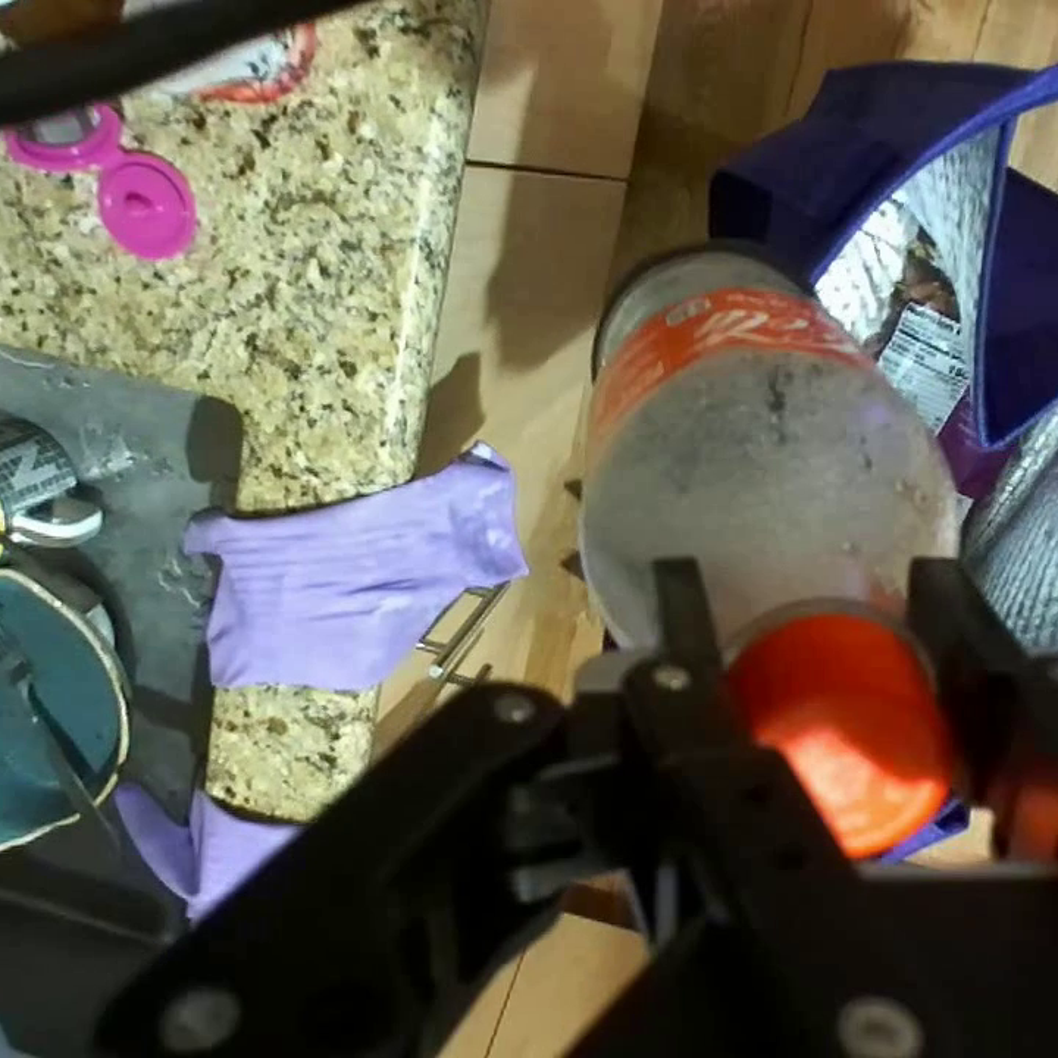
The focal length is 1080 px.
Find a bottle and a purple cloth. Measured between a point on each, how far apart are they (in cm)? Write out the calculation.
Bottle: at (764, 460), depth: about 17.9 cm
Purple cloth: at (347, 575), depth: about 59.6 cm
Difference in the image plane: about 17.8 cm
Depth difference = 59.6 - 17.9 = 41.7 cm
Distance = sqrt(difference in the image plane^2 + depth difference^2) = sqrt(17.8^2 + 41.7^2) = 45.3 cm
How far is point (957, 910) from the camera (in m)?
0.092
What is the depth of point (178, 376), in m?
0.585
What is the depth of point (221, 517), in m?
0.600
